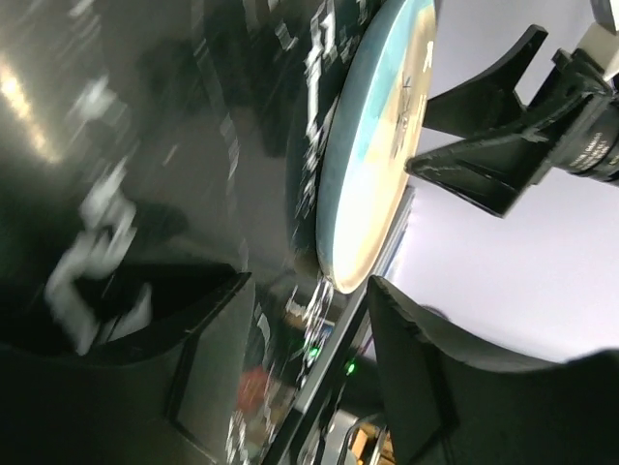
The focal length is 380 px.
Give me the depth of the spot at pixel (568, 116). Approximately 8.9 in.
how about the spot at pixel (500, 46), is it farther than 8 in from the camera yes
Can you measure the spot at pixel (486, 443) to the spot at pixel (330, 92)? I'd say 6.1 in.
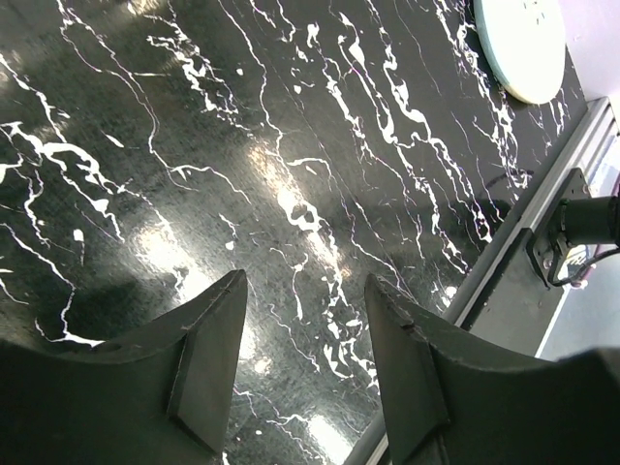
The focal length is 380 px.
Give me the depth of the spot at pixel (349, 425). Approximately 12.1 in.
how about the spot at pixel (204, 70), is it farther than 20 in from the camera no
Can you measure the spot at pixel (204, 70) to the spot at pixel (282, 413)? I'd say 9.9 in.
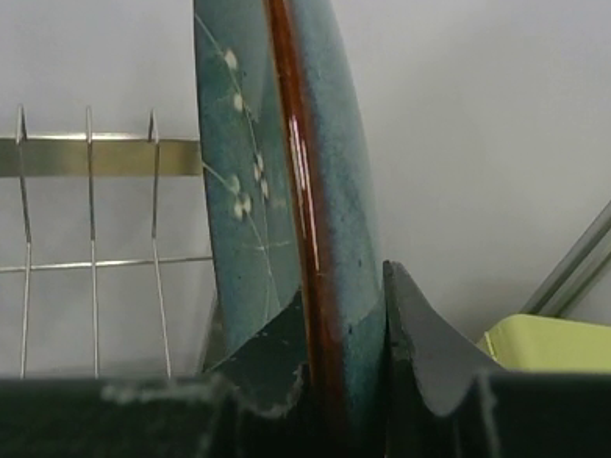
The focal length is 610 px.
Give me the depth of the spot at pixel (27, 86). Approximately 13.4 in.
how about the spot at pixel (505, 69), is it farther than 8 in from the camera yes
Can you measure the spot at pixel (483, 222) to the spot at pixel (313, 175)? I'd say 18.7 in.
